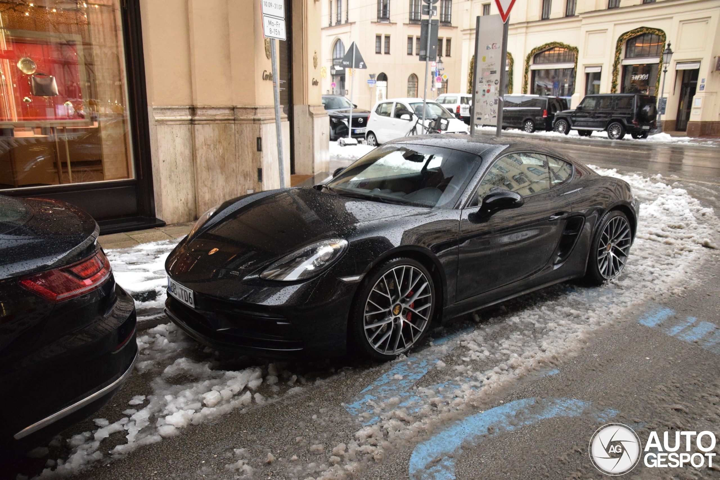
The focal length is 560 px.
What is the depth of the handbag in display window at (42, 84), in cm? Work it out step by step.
Edges: (30, 84), (56, 84)
Actual span ~ 31.8 cm
Span in the image = 56 - 30 = 26 px
Depth = focal length * actual span / span in the image = 560 * 31.8 / 26 = 684.9 cm
